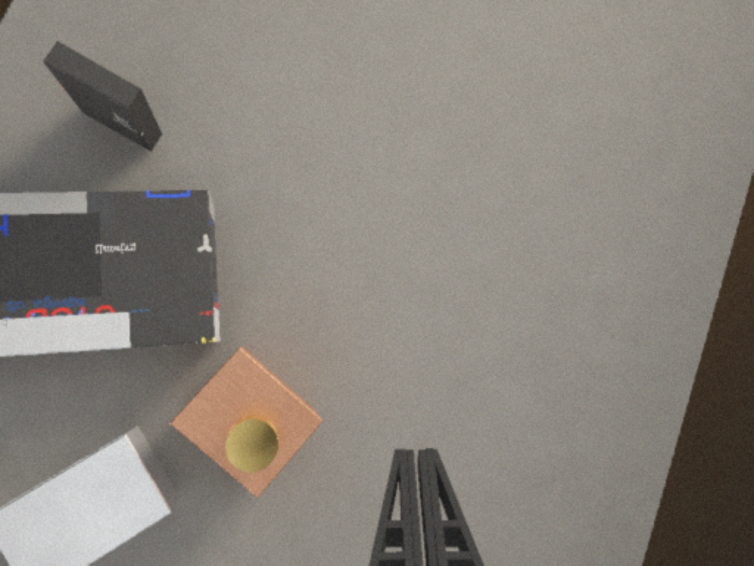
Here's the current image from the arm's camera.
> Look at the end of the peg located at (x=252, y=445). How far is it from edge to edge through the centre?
roughly 3 centimetres
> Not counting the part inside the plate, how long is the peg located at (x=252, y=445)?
roughly 2 centimetres
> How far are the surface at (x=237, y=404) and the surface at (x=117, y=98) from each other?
roughly 19 centimetres
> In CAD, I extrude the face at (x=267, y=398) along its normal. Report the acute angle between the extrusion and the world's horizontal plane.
roughly 90°
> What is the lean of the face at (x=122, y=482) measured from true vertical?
roughly 90°
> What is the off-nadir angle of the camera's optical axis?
roughly 13°
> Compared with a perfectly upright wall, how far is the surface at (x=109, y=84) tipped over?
roughly 90°
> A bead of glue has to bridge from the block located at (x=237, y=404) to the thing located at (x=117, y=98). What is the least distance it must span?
roughly 15 centimetres
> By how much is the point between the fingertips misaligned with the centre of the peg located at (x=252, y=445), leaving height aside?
roughly 5 centimetres
